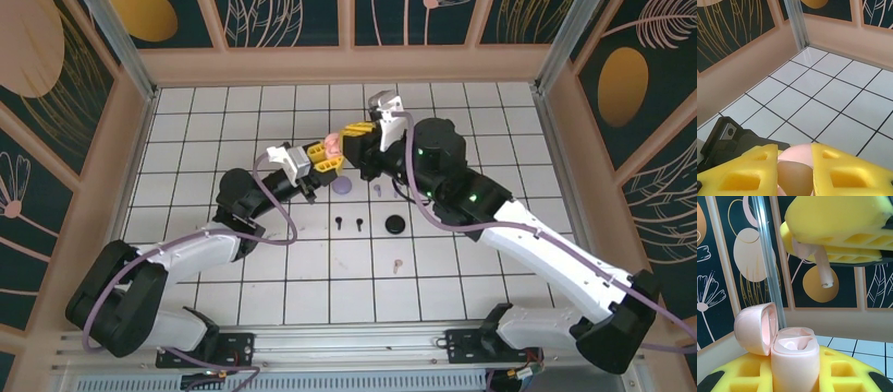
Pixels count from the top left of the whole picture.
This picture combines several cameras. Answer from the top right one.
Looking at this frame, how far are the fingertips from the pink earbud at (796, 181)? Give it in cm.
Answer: 0.9 cm
